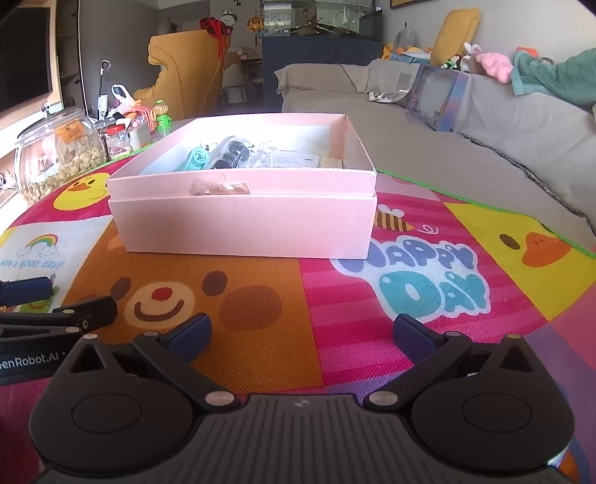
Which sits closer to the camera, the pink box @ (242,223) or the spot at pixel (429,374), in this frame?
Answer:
the spot at pixel (429,374)
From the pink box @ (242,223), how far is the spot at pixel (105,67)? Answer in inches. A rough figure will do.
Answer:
150 inches
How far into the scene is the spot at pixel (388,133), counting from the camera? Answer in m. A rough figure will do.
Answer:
0.79 meters
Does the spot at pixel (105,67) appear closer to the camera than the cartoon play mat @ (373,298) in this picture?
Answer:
no
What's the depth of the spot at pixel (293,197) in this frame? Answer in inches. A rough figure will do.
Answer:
7 inches
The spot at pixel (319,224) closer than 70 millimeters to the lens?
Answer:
no
